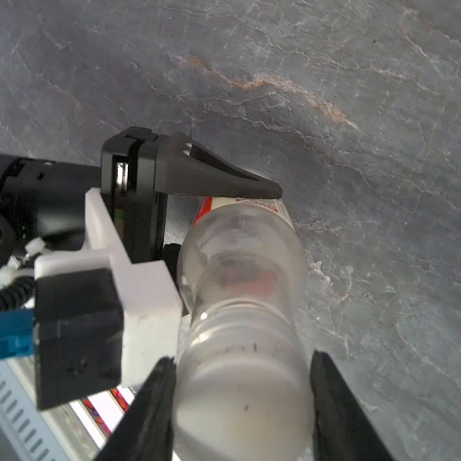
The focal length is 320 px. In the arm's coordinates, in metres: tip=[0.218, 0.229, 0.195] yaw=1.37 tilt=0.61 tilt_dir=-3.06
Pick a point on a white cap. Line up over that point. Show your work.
White cap: at (243, 418)
Going straight down, the gripper lands at: (240, 377)
Error right in the image ≈ 0.003 m
Error up in the image ≈ -0.005 m
Image right, in the arm's axes = (cos(yaw), sin(yaw)) = (cos(1.37), sin(1.37)) = (0.199, 0.980)
Image up, in the arm's axes = (-sin(yaw), cos(yaw)) = (-0.980, 0.199)
Move = error right × image right + error up × image up = 0.003 × (0.199, 0.980) + (-0.005) × (-0.980, 0.199) = (0.005, 0.002) m
Target = tip + move = (0.218, 0.229) + (0.005, 0.002) = (0.223, 0.231) m
Length of the move = √(0.005² + 0.002²) = 0.005 m
Lined up before the move (within 0.02 m)? 0.005 < 0.02, so yes
